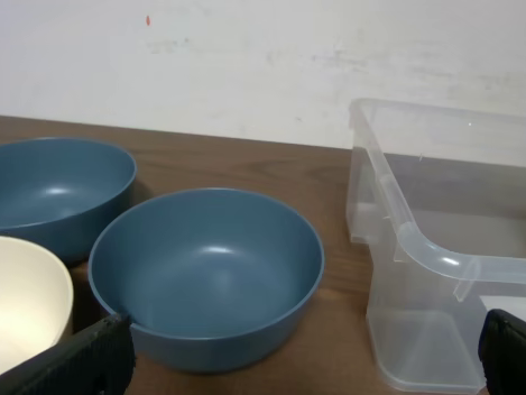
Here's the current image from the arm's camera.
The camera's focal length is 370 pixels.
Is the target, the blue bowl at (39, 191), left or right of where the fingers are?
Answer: left
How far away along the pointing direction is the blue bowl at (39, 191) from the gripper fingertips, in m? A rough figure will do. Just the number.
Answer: 0.29
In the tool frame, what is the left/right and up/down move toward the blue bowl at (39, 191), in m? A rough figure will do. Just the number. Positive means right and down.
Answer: -0.29, 0.09
